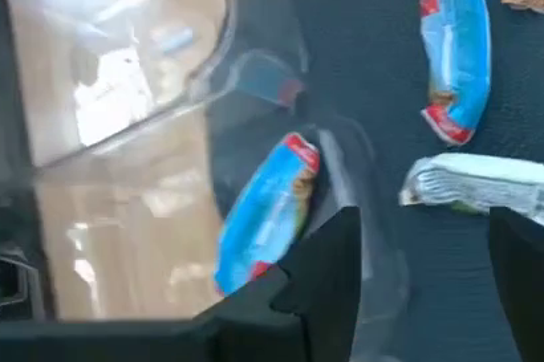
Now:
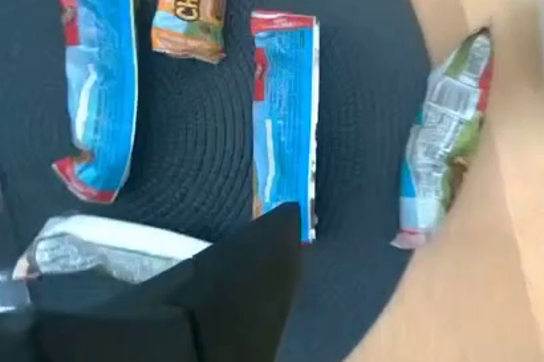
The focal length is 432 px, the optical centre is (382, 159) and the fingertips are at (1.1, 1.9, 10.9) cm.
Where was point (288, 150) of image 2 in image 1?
out of view
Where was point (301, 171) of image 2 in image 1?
out of view
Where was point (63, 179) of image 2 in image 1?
[430, 122]
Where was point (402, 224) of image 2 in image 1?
out of view
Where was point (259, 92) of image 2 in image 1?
out of view
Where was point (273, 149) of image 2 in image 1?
out of view
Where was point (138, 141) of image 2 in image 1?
[492, 83]
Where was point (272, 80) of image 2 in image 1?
out of view
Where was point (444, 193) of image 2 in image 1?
out of view
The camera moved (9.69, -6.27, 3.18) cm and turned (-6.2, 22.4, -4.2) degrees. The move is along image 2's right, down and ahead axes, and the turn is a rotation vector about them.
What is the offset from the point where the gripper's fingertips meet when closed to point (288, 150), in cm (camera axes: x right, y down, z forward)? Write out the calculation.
In image 1: out of view, so can't triangulate
Depth ≈ 22.6 cm
Right of the camera = (x - centre x) * depth / focal length = (288 - 382) * 22.6 / 432 = -4.9 cm
Down from the camera = (y - centre y) * depth / focal length = (150 - 159) * 22.6 / 432 = -0.5 cm
Offset = (right, down, depth) - fingertips = (-4.9, -0.5, 22.6) - (1.1, 1.9, 10.9) = (-6.0, -2.4, 11.7) cm
Is that point where the fingertips would close? no
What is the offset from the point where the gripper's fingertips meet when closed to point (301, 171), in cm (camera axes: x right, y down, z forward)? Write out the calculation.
In image 1: out of view, so can't triangulate
Depth ≈ 22.7 cm
Right of the camera = (x - centre x) * depth / focal length = (301 - 382) * 22.7 / 432 = -4.3 cm
Down from the camera = (y - centre y) * depth / focal length = (171 - 159) * 22.7 / 432 = 0.6 cm
Offset = (right, down, depth) - fingertips = (-4.3, 0.6, 22.7) - (1.1, 1.9, 10.9) = (-5.4, -1.3, 11.8) cm
Is that point where the fingertips would close? no
